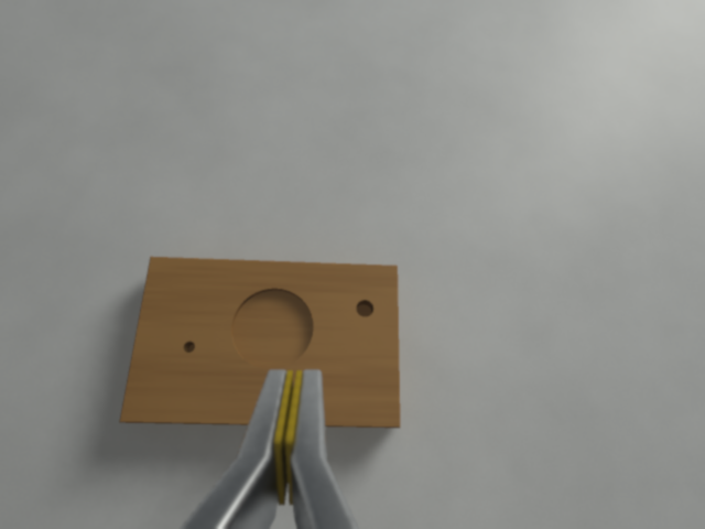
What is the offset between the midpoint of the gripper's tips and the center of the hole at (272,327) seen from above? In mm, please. 34
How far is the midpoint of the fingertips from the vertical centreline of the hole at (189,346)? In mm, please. 52
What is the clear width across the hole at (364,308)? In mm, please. 7
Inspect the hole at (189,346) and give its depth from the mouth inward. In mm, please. 7
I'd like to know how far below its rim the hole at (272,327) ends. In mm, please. 3
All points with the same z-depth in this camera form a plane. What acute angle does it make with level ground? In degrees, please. 20
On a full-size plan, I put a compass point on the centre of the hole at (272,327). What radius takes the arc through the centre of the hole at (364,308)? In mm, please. 38
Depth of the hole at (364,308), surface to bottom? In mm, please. 8
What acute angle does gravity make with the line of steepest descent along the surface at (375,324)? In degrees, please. 90
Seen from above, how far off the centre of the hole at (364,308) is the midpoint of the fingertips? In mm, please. 44
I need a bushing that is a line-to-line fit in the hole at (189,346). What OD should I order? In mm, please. 4
